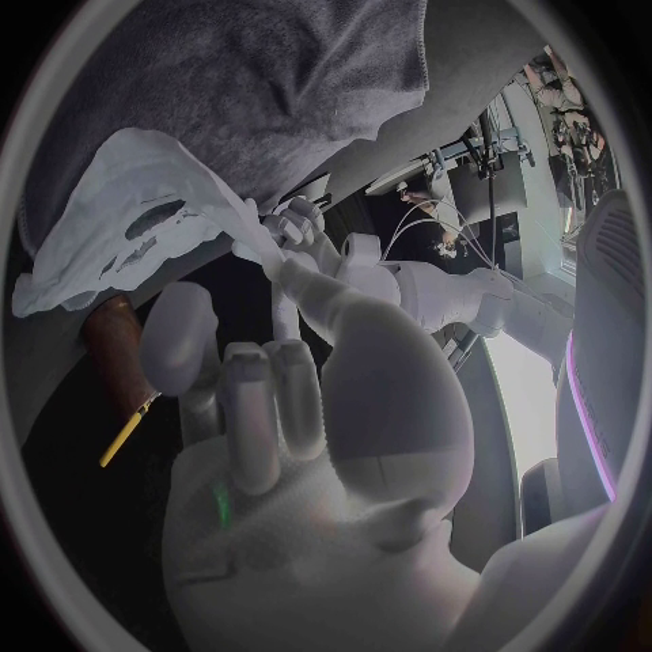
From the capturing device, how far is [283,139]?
135 mm

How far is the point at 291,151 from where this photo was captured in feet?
0.54

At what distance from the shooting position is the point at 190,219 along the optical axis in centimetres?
15.6

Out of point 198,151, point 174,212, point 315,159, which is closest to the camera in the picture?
point 198,151

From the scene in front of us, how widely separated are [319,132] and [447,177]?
1.22m

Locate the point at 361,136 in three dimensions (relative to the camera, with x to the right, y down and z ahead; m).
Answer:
(0.050, -0.185, 0.176)

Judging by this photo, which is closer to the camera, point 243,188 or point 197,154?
point 197,154

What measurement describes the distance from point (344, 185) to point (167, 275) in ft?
1.51

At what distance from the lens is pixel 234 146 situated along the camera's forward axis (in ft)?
0.35

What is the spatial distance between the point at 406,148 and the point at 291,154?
33.9 centimetres

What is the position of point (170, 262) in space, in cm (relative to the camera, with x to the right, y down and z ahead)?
(-22.9, -7.6, 21.6)

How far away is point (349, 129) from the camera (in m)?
0.16

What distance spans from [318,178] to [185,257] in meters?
0.26

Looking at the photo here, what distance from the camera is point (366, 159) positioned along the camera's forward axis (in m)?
0.31

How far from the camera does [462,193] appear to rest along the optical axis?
831mm

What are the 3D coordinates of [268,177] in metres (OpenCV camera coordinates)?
(-0.065, -0.146, 0.193)

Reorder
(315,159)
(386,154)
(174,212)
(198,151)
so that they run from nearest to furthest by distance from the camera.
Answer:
(198,151), (174,212), (315,159), (386,154)

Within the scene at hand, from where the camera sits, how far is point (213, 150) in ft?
0.32

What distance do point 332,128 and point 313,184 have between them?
16.9 cm

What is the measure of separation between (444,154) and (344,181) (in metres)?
0.92

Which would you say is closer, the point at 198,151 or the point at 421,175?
the point at 198,151

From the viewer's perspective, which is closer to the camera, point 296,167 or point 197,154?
point 197,154

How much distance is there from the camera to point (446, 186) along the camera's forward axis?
0.91m
